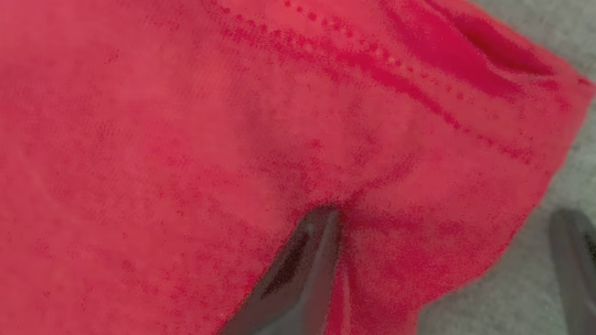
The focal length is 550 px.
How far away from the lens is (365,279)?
0.09m

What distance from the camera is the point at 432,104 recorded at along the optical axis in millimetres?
86

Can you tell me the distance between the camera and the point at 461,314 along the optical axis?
0.289 feet

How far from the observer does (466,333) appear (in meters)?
0.09

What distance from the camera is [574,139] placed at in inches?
3.24

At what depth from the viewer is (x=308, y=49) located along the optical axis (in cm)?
9.0

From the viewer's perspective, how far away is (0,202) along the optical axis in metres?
0.11

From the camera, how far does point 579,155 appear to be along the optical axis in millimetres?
83
